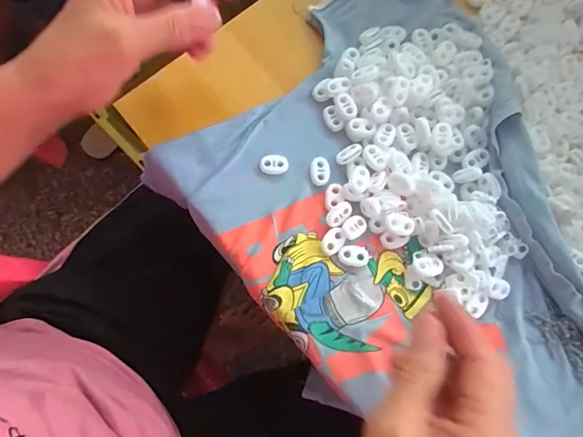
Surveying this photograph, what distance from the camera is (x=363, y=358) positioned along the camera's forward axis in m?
0.296

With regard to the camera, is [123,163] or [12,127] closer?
[12,127]

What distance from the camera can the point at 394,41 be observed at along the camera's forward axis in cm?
35.0

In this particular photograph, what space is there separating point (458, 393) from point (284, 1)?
335mm

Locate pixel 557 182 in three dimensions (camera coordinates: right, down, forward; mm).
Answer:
(199, -27, 312)

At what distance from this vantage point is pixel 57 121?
284 millimetres

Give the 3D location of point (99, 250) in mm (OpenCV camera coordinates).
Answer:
(-204, 34, 433)

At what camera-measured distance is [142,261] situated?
44.0 cm

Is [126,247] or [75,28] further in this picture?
[126,247]

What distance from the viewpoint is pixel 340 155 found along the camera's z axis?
0.331 metres

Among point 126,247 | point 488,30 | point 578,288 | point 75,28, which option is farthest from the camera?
point 126,247

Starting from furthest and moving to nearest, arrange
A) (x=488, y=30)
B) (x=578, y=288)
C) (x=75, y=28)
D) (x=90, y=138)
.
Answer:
1. (x=90, y=138)
2. (x=488, y=30)
3. (x=578, y=288)
4. (x=75, y=28)

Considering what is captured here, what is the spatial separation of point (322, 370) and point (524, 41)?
31.2 centimetres

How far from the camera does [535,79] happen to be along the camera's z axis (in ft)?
1.097

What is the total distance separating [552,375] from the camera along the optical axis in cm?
29.3

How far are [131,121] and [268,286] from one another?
198 mm

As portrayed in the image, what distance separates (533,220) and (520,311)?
6.7 cm

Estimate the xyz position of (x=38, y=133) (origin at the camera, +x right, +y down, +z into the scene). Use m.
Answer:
(-0.175, -0.059, 0.283)

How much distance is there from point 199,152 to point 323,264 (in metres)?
0.134

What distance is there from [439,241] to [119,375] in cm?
30.0

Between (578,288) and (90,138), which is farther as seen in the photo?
(90,138)

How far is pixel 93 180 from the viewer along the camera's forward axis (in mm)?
914

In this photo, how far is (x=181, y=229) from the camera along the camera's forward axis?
0.450m
